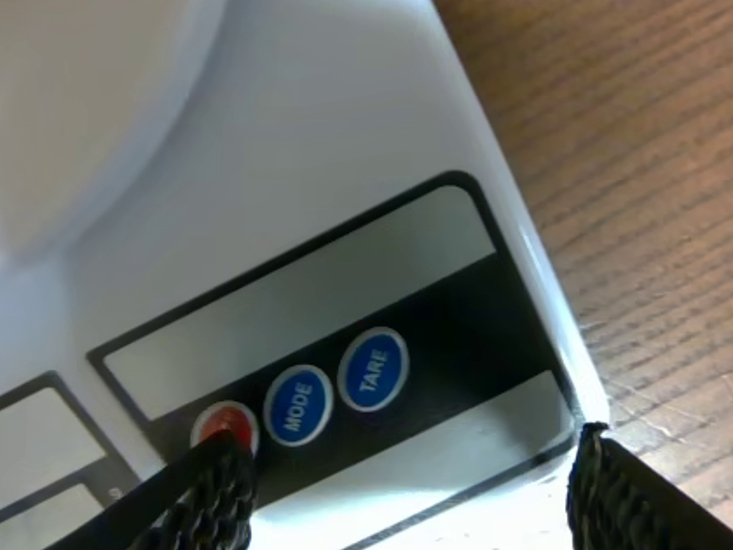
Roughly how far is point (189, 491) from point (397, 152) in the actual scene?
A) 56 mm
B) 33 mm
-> A
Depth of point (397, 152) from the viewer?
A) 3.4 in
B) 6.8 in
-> A
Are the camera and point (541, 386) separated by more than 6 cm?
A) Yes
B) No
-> A
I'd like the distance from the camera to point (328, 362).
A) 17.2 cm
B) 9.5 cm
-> B
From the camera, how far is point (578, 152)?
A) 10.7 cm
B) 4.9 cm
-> A
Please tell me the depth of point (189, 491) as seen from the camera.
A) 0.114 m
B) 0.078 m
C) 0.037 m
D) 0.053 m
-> B
